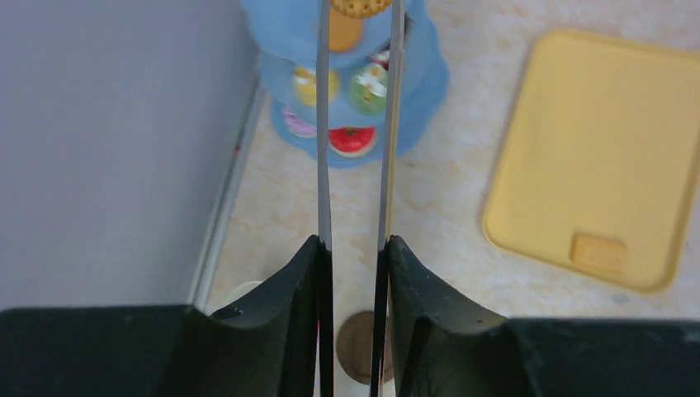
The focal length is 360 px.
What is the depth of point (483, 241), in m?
0.458
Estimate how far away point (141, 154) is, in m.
0.420
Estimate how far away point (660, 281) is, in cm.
41.2
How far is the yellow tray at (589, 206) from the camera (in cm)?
46.7
